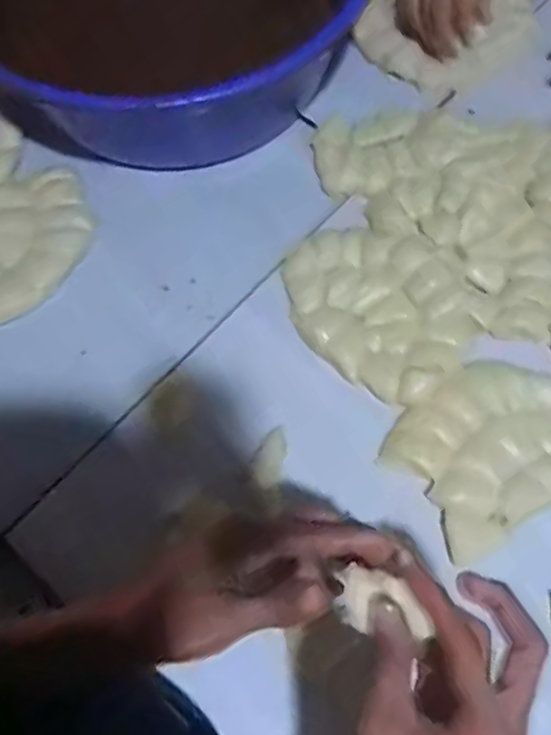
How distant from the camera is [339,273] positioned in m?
0.60

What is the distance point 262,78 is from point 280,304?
0.650 ft

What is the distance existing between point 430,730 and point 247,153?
557 mm

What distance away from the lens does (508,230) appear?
0.61 meters

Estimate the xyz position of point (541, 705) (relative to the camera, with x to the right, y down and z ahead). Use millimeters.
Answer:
(199, 250, 472)

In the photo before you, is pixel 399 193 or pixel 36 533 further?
pixel 399 193

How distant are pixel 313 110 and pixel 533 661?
0.56 meters

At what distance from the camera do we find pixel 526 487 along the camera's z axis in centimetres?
51.0

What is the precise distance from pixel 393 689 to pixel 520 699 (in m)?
0.07

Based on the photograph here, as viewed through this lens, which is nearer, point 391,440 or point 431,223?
point 391,440

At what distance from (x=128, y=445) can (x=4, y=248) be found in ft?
0.77

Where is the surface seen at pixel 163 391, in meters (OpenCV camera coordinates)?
(-0.096, 0.019, 0.563)

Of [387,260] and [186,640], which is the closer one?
[186,640]

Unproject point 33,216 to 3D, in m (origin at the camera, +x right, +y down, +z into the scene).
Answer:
(-0.236, -0.151, 0.635)

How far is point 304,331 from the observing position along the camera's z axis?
58.2 centimetres

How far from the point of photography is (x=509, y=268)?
594 millimetres

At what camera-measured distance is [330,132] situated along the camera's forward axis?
66.4 cm

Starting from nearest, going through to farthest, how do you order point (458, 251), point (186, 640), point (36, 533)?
point (186, 640)
point (36, 533)
point (458, 251)

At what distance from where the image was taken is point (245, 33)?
0.76 meters

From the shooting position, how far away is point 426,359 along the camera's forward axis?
0.56 m

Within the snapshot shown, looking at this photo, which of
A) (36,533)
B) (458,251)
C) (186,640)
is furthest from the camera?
(458,251)

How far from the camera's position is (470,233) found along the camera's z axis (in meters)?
0.61

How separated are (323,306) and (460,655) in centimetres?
34.2
